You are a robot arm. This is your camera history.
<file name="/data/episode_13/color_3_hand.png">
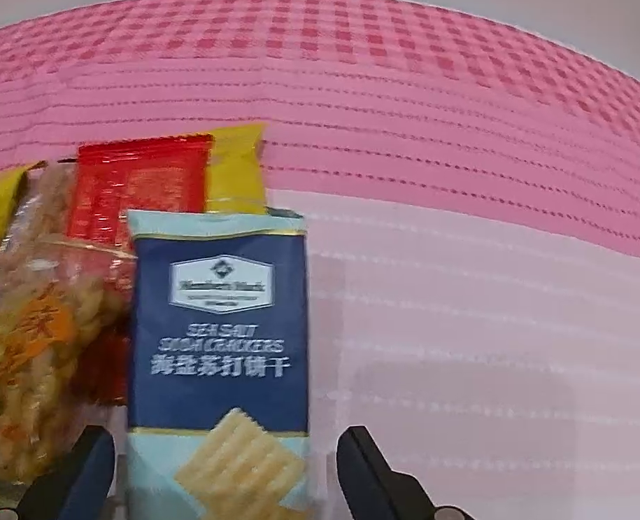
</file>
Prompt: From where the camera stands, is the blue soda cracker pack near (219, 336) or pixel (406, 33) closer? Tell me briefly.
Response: The blue soda cracker pack near (219, 336), I think.

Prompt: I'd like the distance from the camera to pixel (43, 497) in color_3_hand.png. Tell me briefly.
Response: Around 0.064 m.

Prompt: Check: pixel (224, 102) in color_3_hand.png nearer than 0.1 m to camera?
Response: Nope

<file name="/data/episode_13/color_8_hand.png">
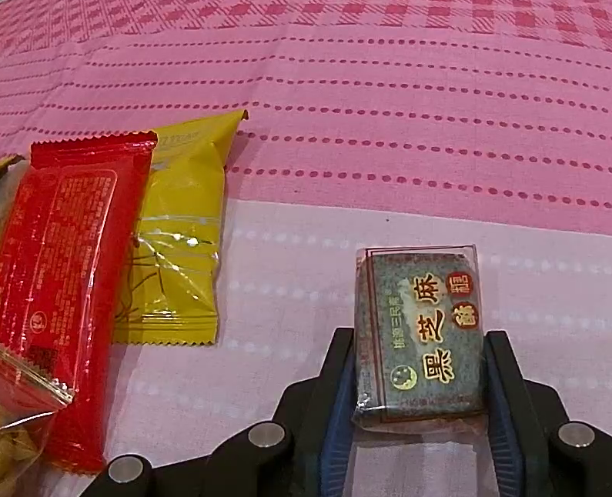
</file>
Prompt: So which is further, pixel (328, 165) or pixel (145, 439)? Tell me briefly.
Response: Pixel (328, 165).

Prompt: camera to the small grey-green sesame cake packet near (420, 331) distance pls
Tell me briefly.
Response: The small grey-green sesame cake packet near (420, 331) sits about 0.107 m away.

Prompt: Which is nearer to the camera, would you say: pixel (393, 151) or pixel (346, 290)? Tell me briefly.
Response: That's pixel (346, 290).

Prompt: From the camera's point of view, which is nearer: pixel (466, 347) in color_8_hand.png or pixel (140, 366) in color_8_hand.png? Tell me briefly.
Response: Pixel (466, 347) in color_8_hand.png is closer to the camera.

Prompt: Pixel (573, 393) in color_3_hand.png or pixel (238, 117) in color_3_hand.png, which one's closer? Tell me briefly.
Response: That's pixel (573, 393) in color_3_hand.png.

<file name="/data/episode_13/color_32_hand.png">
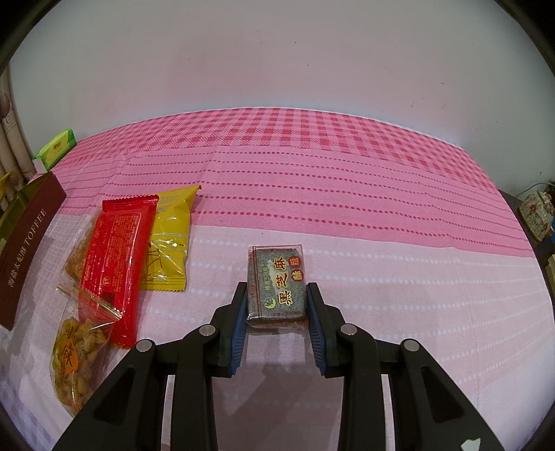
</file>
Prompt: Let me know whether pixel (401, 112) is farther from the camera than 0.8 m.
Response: Nope

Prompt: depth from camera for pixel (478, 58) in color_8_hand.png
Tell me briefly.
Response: It's roughly 0.208 m from the lens.

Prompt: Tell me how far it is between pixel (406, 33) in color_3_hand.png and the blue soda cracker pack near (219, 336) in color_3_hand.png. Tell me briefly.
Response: Straight line: 0.317 m.

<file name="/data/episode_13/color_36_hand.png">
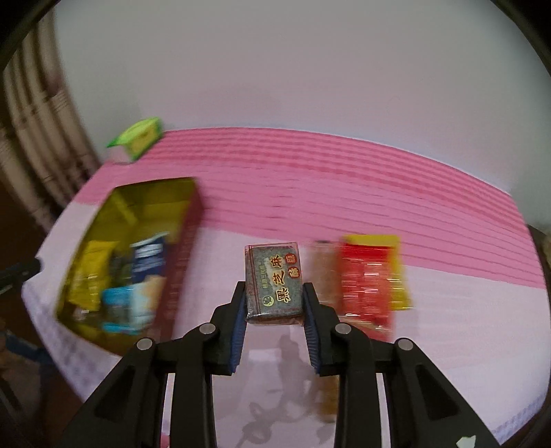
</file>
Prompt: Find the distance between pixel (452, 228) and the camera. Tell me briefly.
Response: Estimated at 0.253 m.

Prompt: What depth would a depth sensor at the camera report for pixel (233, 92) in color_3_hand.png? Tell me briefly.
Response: I'd say 0.251 m.

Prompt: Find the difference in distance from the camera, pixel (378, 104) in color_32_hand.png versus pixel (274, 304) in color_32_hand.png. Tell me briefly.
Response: It's 0.210 m farther away.

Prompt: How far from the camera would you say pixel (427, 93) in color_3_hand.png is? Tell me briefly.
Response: The camera is 0.266 m from pixel (427, 93) in color_3_hand.png.

